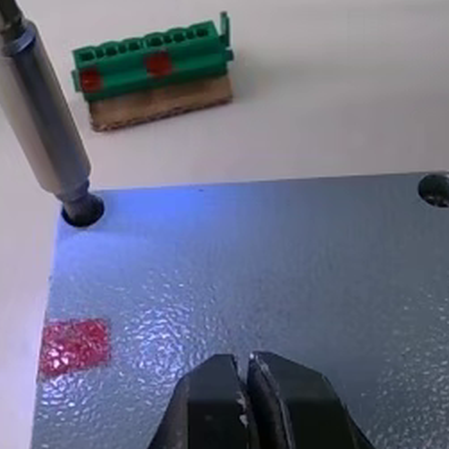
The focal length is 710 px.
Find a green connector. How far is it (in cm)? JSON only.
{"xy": [194, 52], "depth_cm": 20.9}
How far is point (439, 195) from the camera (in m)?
0.12
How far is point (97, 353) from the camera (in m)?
0.11
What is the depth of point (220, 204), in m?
0.12
